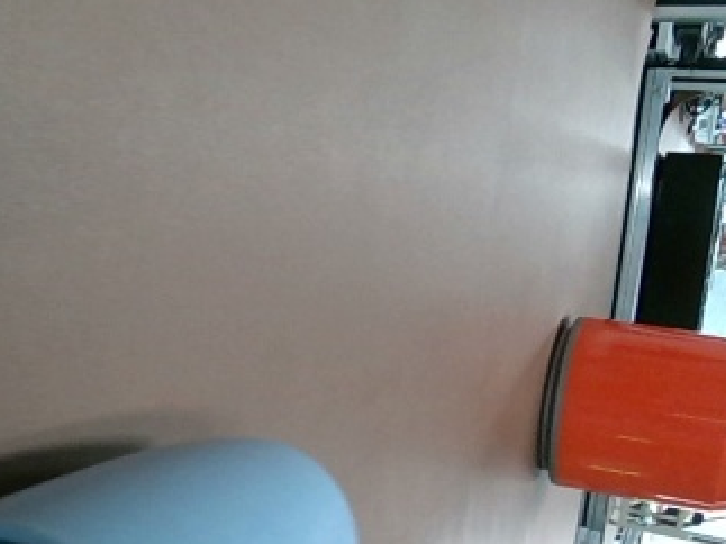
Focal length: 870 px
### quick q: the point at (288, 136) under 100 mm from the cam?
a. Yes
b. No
b

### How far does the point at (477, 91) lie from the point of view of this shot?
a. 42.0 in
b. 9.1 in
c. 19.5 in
c

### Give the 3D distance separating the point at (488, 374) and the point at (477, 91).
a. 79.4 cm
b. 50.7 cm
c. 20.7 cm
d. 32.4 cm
c

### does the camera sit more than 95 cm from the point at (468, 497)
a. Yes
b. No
b

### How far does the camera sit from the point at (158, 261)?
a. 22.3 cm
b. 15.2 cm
a

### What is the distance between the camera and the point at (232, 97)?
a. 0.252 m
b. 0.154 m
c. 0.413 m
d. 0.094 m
a

